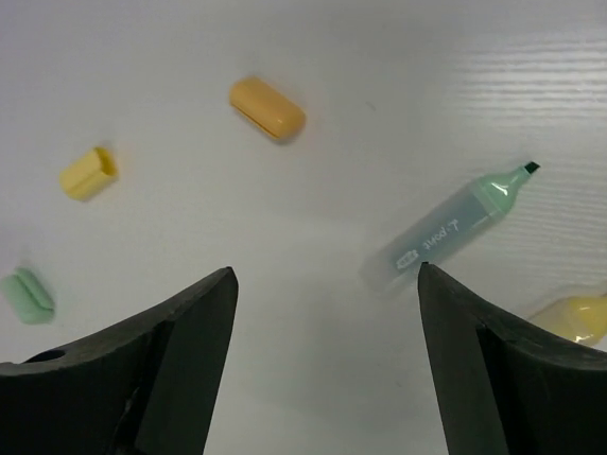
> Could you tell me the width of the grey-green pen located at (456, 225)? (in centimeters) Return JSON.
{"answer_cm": 2.4}
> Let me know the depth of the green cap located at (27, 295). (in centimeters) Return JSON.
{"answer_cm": 30.9}
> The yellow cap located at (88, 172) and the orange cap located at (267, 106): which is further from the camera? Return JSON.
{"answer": "yellow cap"}
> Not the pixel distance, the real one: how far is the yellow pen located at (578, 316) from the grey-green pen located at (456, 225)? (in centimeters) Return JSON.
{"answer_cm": 6.9}
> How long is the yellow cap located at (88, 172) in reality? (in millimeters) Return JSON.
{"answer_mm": 40}
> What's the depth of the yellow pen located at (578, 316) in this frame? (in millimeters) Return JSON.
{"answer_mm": 192}
